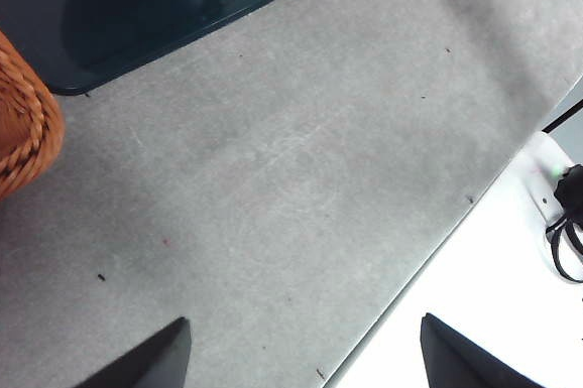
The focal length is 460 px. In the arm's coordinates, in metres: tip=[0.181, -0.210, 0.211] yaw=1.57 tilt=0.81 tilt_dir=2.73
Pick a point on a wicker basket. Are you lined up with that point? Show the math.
Wicker basket: at (20, 122)
Spot straight below the gripper: (193, 368)
Gap right in the image ≈ -0.107 m
Gap up in the image ≈ 0.115 m
Image right, in the arm's axes = (cos(yaw), sin(yaw)) = (cos(1.57), sin(1.57)) = (0.001, 1.000)
Image up, in the arm's axes = (-sin(yaw), cos(yaw)) = (-1.000, 0.001)
Move = gap right × image right + gap up × image up = -0.107 × (0.001, 1.000) + 0.115 × (-1.000, 0.001) = (-0.115, -0.107) m
New position = tip + move = (0.181, -0.210) + (-0.115, -0.107) = (0.066, -0.317) m
Length of the move = √((-0.115)² + (-0.107)²) = 0.157 m
Lined up (within 0.02 m)? 0.157 ≥ 0.02, so no
